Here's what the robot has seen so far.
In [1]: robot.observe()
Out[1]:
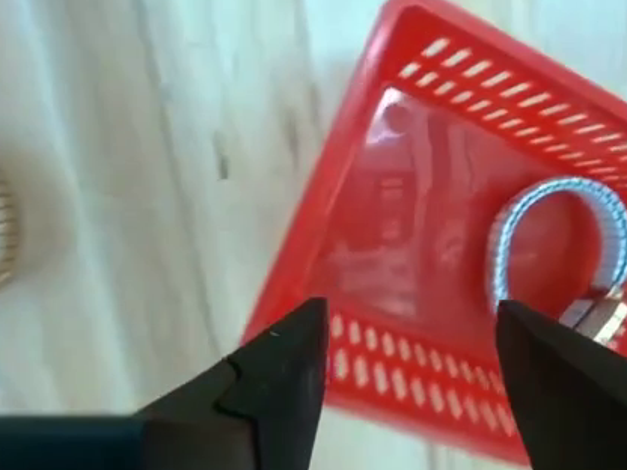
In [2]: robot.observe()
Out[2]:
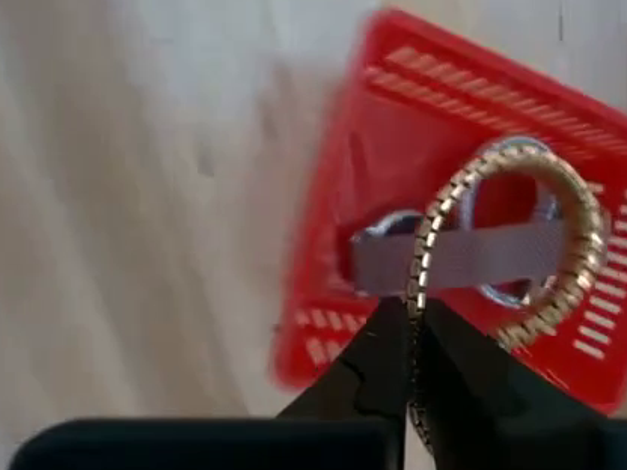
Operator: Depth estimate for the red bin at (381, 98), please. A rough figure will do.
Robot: ~19 cm
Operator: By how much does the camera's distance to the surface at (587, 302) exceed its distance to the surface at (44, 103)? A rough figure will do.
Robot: ~4 cm
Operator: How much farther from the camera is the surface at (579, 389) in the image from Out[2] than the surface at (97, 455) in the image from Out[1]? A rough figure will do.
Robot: 16 cm
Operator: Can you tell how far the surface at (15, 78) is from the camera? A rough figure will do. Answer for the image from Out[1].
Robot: ~17 cm
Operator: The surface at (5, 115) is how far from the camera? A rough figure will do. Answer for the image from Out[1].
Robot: ~17 cm
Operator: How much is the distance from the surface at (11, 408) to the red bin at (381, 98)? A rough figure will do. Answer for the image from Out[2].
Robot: ~18 cm
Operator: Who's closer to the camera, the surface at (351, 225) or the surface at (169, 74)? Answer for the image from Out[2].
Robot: The surface at (169, 74)
